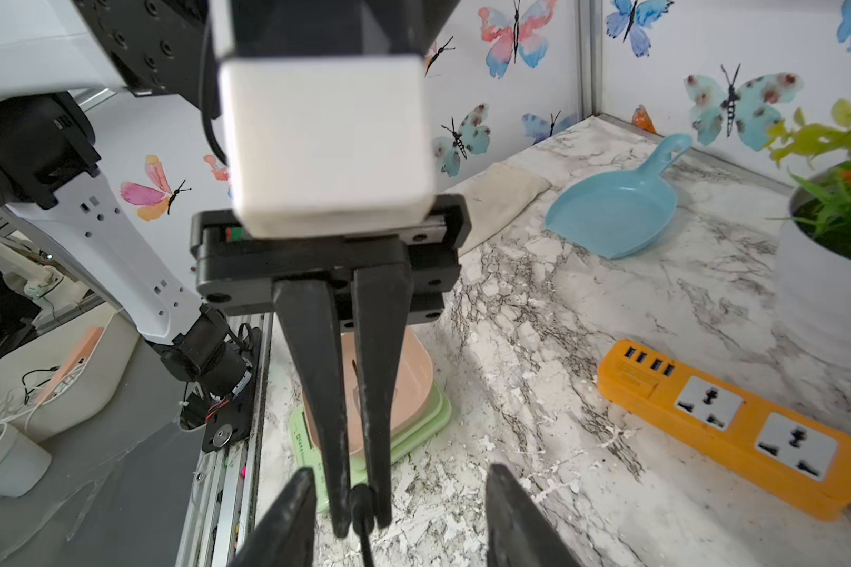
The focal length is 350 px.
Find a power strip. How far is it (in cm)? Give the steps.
Location: (807, 463)
Edge pixels: (713, 459), (747, 391)
Size in the image = sqrt((747 - 713)^2 + (459 - 391)^2) = 76 px
Actual size ≈ 5.6 cm
Distance = focal length * actual size / size in the image = 350 * 5.6 / 76 = 25.8 cm
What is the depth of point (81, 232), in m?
0.321
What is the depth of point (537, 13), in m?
0.621
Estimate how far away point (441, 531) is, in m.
0.319
